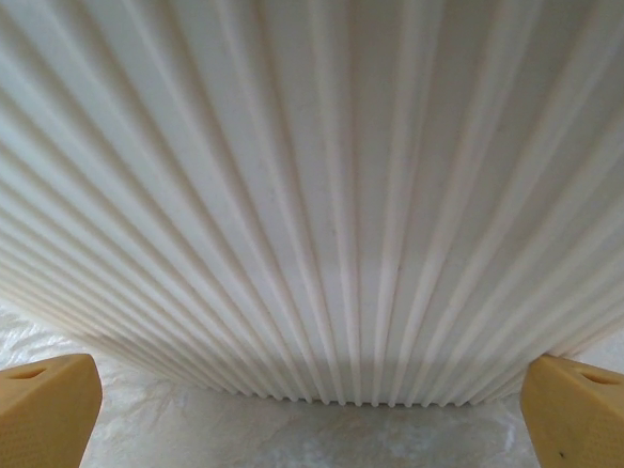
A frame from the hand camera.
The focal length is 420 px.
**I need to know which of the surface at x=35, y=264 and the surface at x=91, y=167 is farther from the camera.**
surface at x=35, y=264

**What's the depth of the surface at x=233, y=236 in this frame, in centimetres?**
6.7

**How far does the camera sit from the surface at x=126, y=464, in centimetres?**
13.5

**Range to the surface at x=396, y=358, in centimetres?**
9.9

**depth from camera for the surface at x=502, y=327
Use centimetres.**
8.2

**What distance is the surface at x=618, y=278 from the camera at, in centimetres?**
6.6

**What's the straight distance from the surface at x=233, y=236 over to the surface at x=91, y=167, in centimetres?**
2.3

